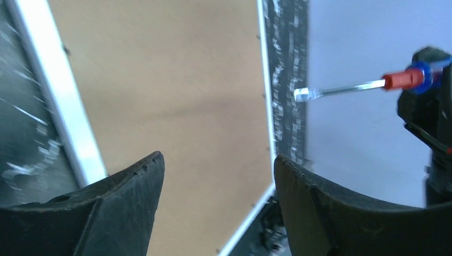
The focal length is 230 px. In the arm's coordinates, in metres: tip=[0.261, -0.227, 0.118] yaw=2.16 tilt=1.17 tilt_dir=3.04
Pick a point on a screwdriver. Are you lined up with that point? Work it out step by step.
Screwdriver: at (419, 78)
Going straight down, the gripper lands at: (128, 145)
Error right in the image ≈ 0.104 m
Error up in the image ≈ 0.055 m
Image right, in the arm's axes = (cos(yaw), sin(yaw)) = (cos(2.16), sin(2.16)) = (-0.556, 0.831)
Image up, in the arm's axes = (-sin(yaw), cos(yaw)) = (-0.831, -0.556)
Move = error right × image right + error up × image up = 0.104 × (-0.556, 0.831) + 0.055 × (-0.831, -0.556) = (-0.104, 0.056) m
Target = tip + move = (0.261, -0.227) + (-0.104, 0.056) = (0.157, -0.171) m
Distance to move = √((-0.104)² + 0.056²) = 0.118 m
Lined up (within 0.02 m)? 0.118 ≥ 0.02, so no
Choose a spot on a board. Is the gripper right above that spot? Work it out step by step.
Board: at (165, 54)
Going straight down, the gripper lands at: (128, 145)
Error right in the image ≈ 0.041 m
Error up in the image ≈ 0.085 m
Image right, in the arm's axes = (cos(yaw), sin(yaw)) = (cos(2.16), sin(2.16)) = (-0.556, 0.831)
Image up, in the arm's axes = (-sin(yaw), cos(yaw)) = (-0.831, -0.556)
Move = error right × image right + error up × image up = 0.041 × (-0.556, 0.831) + 0.085 × (-0.831, -0.556) = (-0.093, -0.013) m
Target = tip + move = (0.261, -0.227) + (-0.093, -0.013) = (0.168, -0.240) m
Distance to move = √((-0.093)² + (-0.013)²) = 0.094 m
Lined up (within 0.02 m)? 0.094 ≥ 0.02, so no
